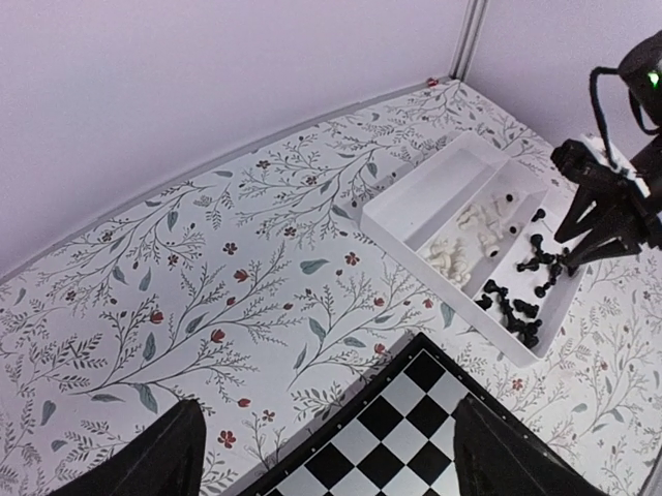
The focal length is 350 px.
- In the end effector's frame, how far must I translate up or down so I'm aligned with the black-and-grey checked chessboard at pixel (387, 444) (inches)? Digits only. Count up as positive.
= -7.5
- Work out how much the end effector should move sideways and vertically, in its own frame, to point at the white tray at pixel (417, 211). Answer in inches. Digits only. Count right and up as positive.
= [4.5, -2.7]
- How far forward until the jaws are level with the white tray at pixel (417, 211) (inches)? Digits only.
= 14.2
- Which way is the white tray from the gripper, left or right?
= right
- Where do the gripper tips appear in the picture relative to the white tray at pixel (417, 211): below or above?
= below
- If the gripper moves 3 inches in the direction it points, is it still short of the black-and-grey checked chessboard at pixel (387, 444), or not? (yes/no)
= yes
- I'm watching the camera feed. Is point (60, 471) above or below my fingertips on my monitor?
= below
